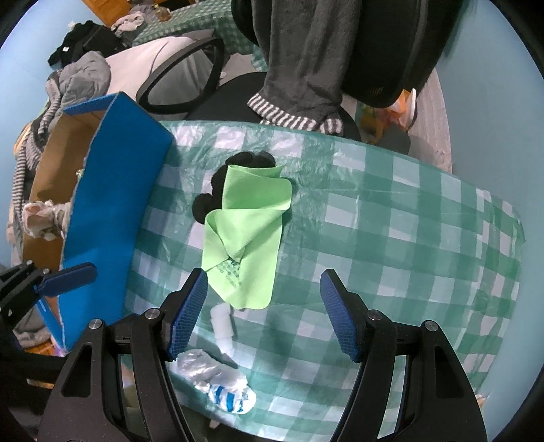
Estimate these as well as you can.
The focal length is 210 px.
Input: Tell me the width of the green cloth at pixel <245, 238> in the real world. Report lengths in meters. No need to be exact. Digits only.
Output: 0.08
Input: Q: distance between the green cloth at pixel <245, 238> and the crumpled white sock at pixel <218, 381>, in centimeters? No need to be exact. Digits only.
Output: 15
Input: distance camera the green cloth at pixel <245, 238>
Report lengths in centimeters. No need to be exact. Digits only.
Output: 19
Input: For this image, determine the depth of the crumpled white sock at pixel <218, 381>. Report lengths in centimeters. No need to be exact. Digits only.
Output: 16
